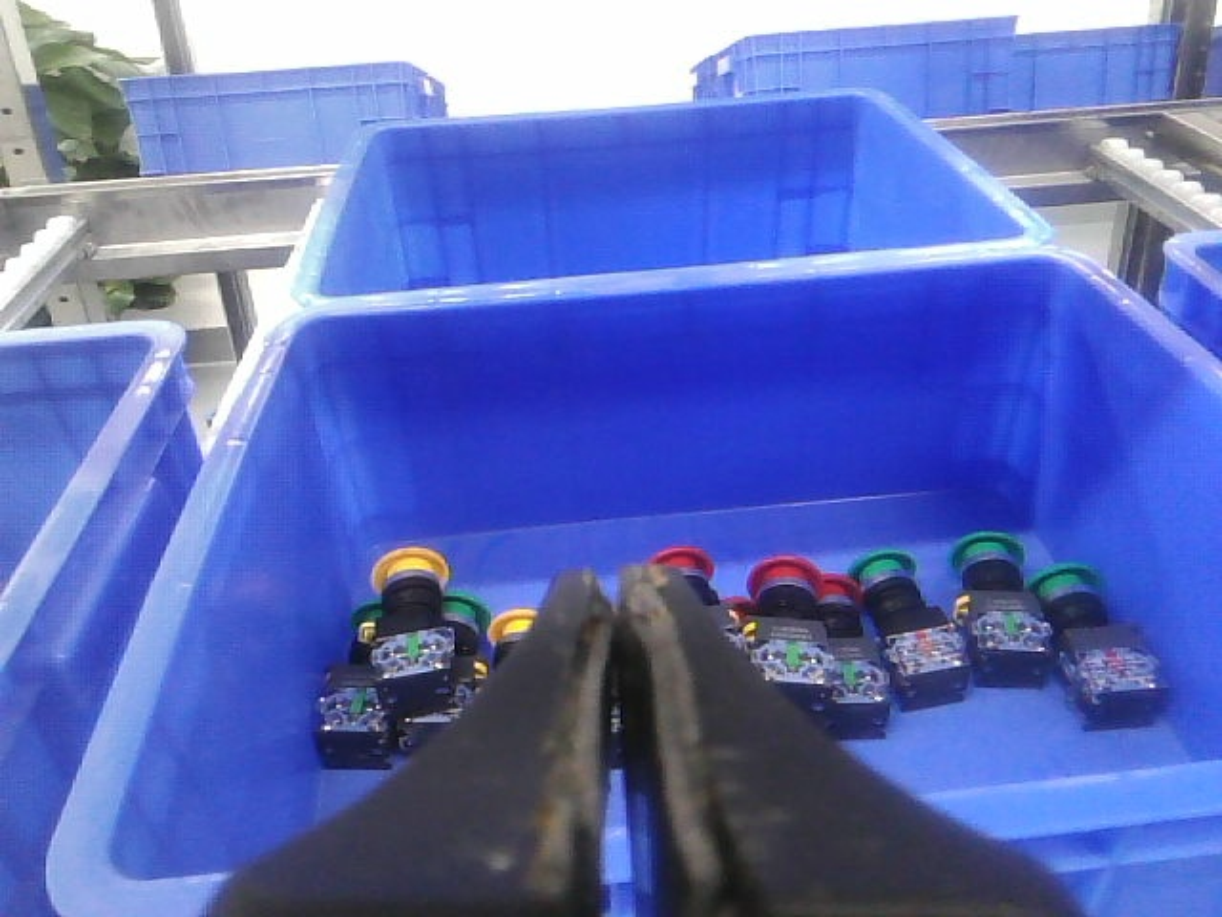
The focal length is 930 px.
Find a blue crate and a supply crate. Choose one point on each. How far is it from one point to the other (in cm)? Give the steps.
Blue crate: at (201, 123), depth ≈ 142.9 cm
Supply crate: at (455, 201), depth ≈ 78.5 cm
Offset across the image ≈ 55.7 cm
Depth offset = 142.9 - 78.5 = 64.4 cm
Total distance = √(offset across the image² + depth offset²) = √(55.7² + 64.4²) = 85.1 cm
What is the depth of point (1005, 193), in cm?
57.7
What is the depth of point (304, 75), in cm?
140.9
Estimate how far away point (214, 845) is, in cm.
31.2
